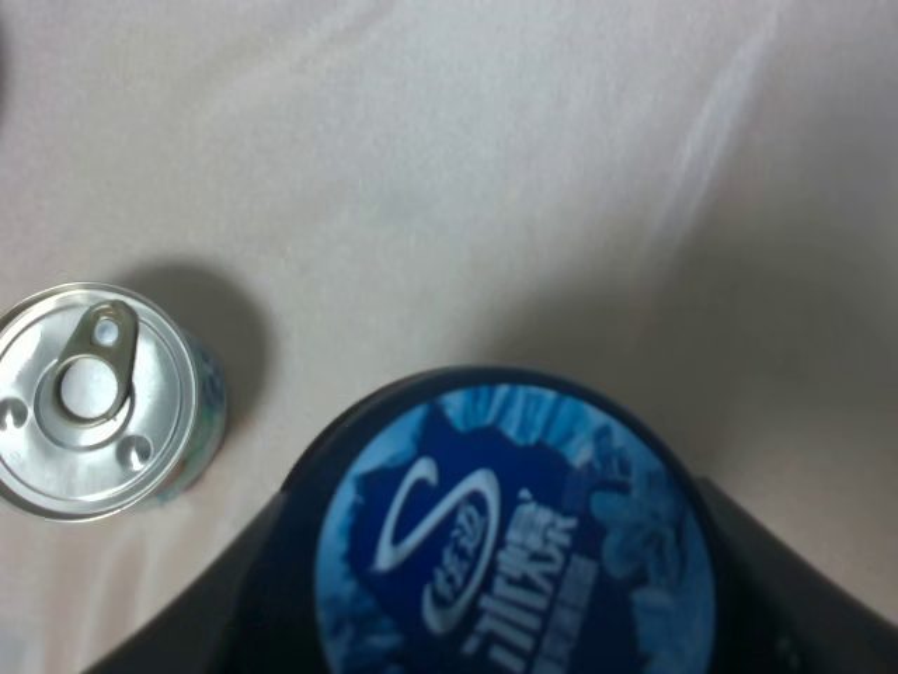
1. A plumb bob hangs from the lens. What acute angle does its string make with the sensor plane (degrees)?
approx. 80 degrees
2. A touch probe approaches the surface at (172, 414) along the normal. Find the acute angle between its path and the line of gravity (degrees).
approx. 5 degrees
